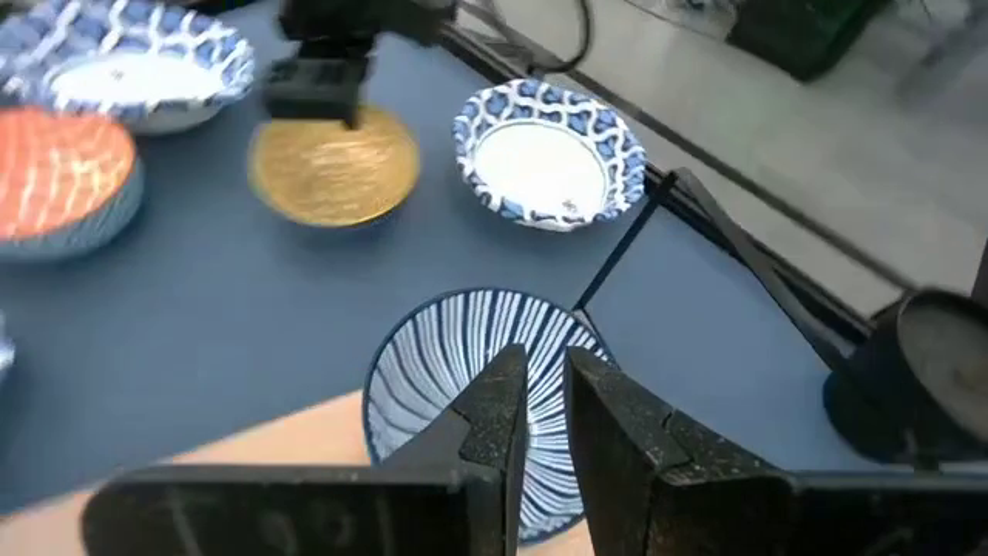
**I need to line up with the top bowl located at 550,152. How far sideways?**
Right by 3.9 cm.

**Measured only along the gripper's pointing direction, how far away from the fingertips is the top bowl located at 550,152?**
42.0 cm.

**Tell me how far the end effector's fingertips are from the striped bowl located at 437,349.**
15.0 cm.

